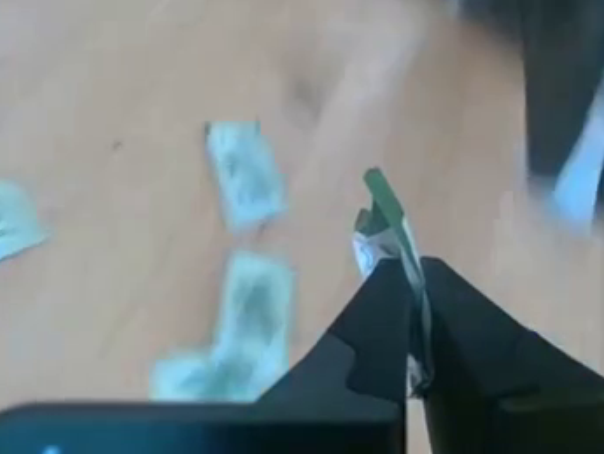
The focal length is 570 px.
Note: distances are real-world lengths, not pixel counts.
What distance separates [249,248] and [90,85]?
0.12 metres

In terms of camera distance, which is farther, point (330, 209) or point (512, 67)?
point (512, 67)

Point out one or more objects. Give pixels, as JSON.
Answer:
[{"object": "packet", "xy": [380, 216]}]

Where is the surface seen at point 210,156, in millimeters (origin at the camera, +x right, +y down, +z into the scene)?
(-49, -39, 316)

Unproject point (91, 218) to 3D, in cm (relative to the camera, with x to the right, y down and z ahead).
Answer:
(-9.9, -0.5, 27.8)

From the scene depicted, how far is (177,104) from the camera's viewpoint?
1.059 feet

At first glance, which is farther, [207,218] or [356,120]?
[356,120]

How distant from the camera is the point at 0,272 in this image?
0.835ft

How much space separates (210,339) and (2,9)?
0.20 m

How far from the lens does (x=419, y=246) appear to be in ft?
1.14

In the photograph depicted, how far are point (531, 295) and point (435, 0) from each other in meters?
0.25

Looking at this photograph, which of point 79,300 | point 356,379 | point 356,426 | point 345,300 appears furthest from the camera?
point 345,300

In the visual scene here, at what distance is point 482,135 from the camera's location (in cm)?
41.2

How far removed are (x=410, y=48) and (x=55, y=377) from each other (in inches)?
12.64

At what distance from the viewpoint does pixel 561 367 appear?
64 millimetres

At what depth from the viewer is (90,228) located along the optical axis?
0.28 m

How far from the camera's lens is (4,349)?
0.24 meters

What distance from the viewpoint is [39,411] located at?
0.121 feet
